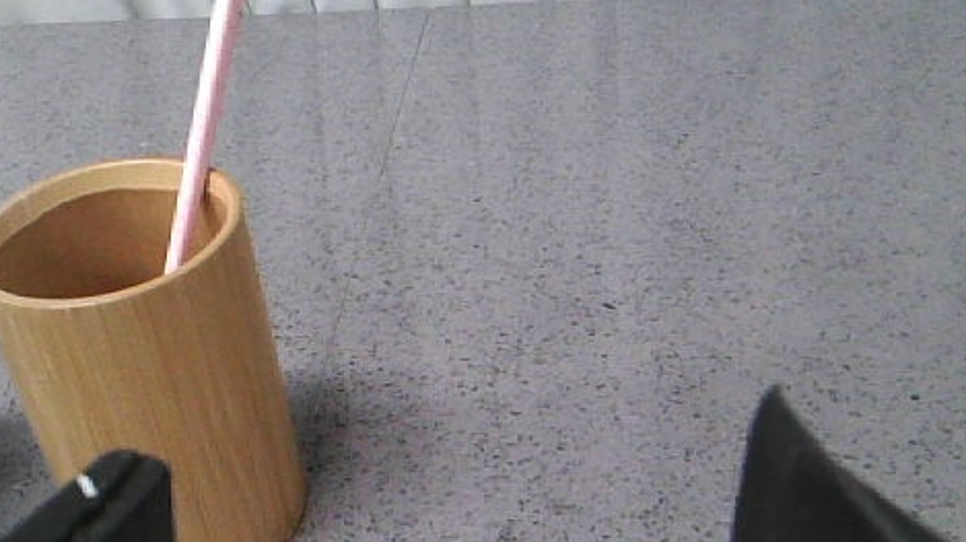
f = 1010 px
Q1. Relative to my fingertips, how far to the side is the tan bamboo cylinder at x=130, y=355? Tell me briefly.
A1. About 8.8 cm to the left.

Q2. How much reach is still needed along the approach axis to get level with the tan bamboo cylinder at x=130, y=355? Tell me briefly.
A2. Around 15.8 cm forward.

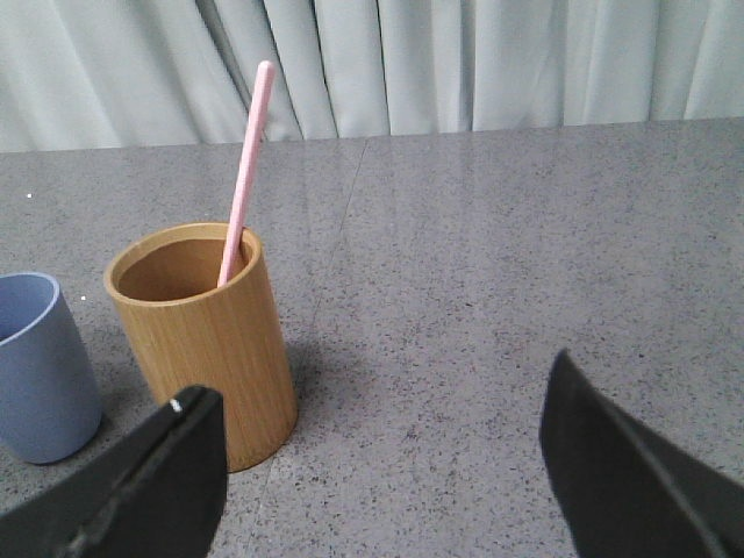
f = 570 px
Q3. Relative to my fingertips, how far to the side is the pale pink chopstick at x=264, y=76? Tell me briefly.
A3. About 6.0 cm to the left.

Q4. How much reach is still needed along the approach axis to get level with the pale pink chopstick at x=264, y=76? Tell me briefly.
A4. Around 22.6 cm forward.

